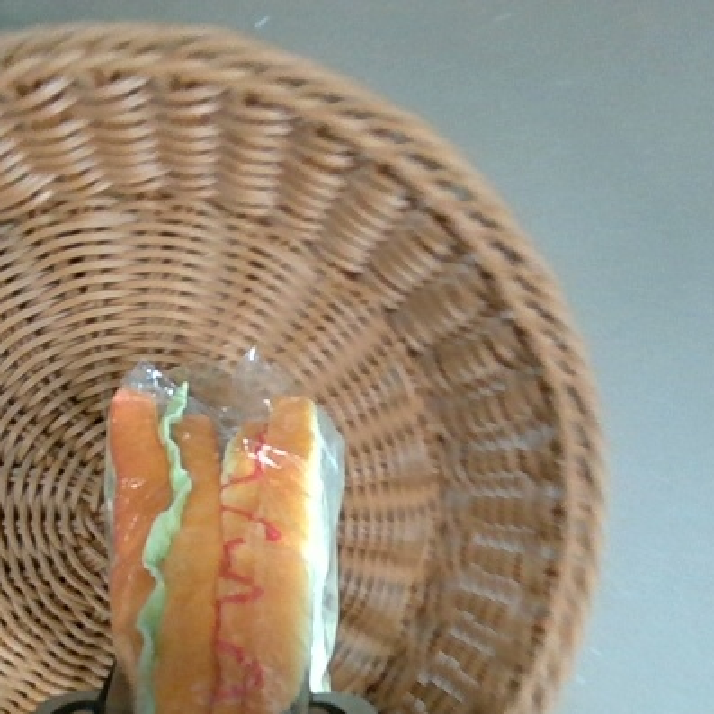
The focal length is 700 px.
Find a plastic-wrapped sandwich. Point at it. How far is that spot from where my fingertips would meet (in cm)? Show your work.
Where the fingertips would meet: pixel (219, 664), depth ≈ 16.3 cm
Plastic-wrapped sandwich: pixel (223, 493), depth ≈ 14.3 cm
Forward = object depth - fingertip depth = 14.3 - 16.3 = -2.0 cm
Right of the fingertips ≈ 0.3 cm
Down from the fingertips ≈ -4.2 cm
Straight-line distance = √(forward² + right² + down²) = √((-2.0)² + 0.3² + (-4.2)²) = 4.7 cm
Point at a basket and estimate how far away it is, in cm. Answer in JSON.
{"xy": [27, 214], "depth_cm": 22.8}
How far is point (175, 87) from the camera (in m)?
0.194
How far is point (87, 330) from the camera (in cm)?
23.3
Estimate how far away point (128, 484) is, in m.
0.149
